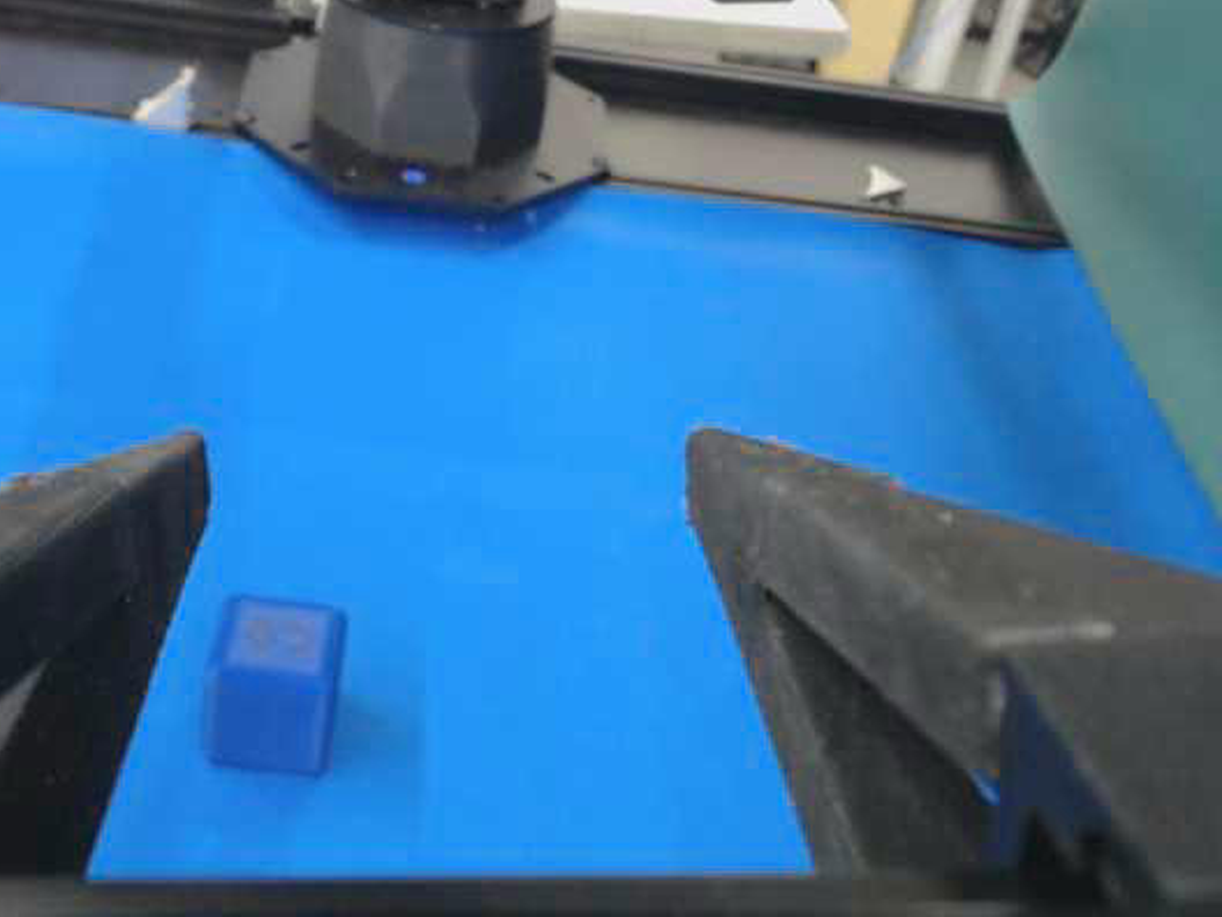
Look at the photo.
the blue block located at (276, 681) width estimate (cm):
4
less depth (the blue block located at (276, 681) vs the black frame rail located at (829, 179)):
blue block
